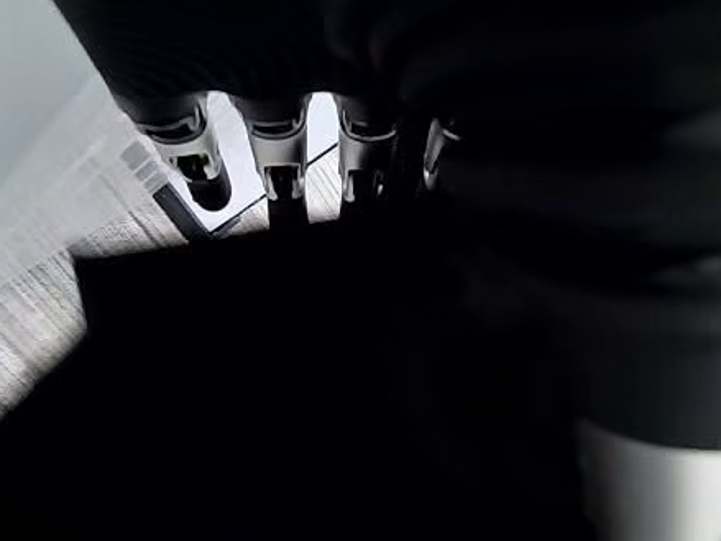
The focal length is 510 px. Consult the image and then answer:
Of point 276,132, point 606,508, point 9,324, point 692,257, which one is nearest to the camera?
point 692,257

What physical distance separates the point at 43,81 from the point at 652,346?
12.83 inches

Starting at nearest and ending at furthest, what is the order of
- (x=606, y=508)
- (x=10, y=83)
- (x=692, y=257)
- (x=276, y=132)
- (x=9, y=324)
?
(x=692, y=257) < (x=606, y=508) < (x=276, y=132) < (x=10, y=83) < (x=9, y=324)

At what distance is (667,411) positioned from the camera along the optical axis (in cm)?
8.4

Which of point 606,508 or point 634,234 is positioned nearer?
point 634,234

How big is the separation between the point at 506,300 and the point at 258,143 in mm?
93

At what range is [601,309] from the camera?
8.2 centimetres

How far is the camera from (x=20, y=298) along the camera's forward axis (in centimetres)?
65.7

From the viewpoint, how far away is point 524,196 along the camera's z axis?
0.078m

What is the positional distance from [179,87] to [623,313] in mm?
84

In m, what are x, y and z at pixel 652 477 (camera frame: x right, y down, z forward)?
(0.050, 0.035, 0.088)

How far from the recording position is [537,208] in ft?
0.254

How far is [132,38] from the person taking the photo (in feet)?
0.279

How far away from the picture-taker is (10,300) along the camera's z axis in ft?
2.123

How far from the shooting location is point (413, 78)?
76mm

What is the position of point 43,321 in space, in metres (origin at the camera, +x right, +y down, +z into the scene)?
(-0.424, 0.068, 0.665)

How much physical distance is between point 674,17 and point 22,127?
34.9cm

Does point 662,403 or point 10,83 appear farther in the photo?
point 10,83

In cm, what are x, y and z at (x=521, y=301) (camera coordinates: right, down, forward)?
(2.8, 0.6, 9.0)

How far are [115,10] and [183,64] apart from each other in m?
0.012

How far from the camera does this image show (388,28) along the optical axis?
0.071 m

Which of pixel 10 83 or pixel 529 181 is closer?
pixel 529 181
